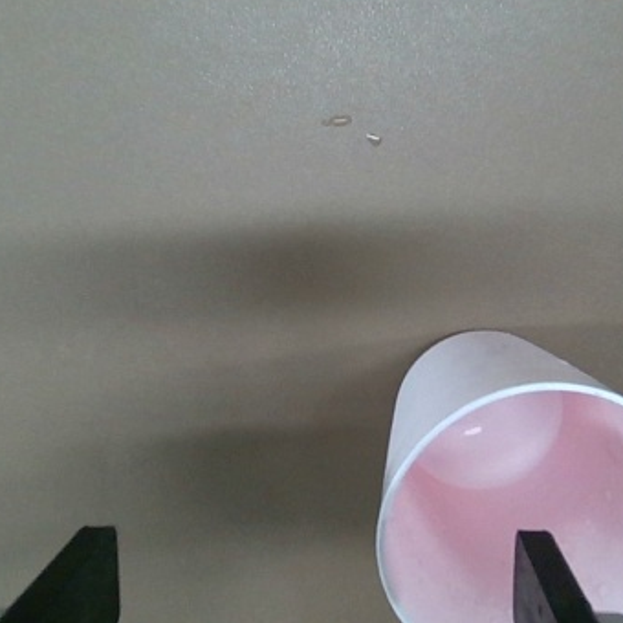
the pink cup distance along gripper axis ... 75 millimetres.
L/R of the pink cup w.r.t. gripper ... Right.
